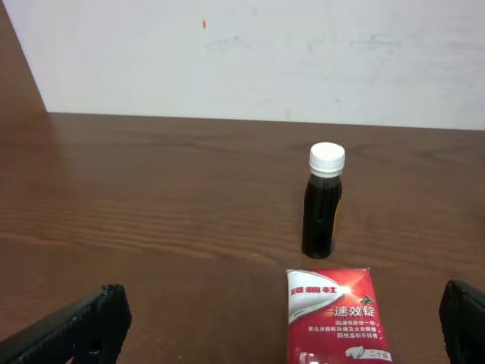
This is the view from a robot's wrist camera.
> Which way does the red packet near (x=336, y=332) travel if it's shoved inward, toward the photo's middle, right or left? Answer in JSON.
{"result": "left"}
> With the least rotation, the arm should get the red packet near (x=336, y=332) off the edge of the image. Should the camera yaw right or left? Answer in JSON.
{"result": "left"}
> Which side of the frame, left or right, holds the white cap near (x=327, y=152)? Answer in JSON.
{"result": "right"}
